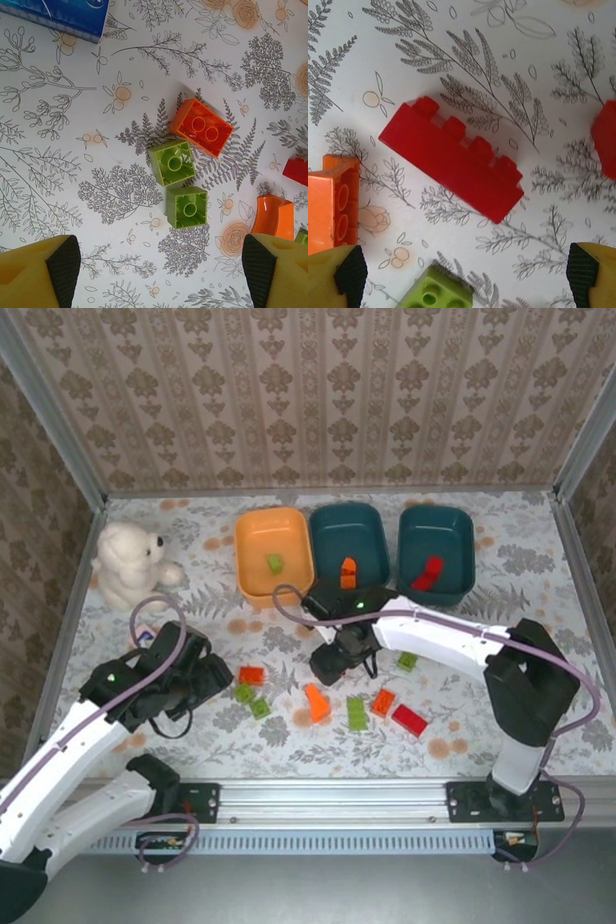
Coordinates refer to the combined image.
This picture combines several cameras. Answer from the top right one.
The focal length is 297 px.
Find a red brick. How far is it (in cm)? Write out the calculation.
Location: (453, 157)
Opposite edges: (396, 113), (517, 201)
Apparent span = sqrt((517 - 396)^2 + (201 - 113)^2) = 150 px
Actual span: about 6.2 cm
Depth = focal length * actual span / apparent span = 297 * 6.2 / 150 = 12.3 cm
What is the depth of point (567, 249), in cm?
16.5
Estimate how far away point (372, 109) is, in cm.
15.0
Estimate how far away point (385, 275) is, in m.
0.170
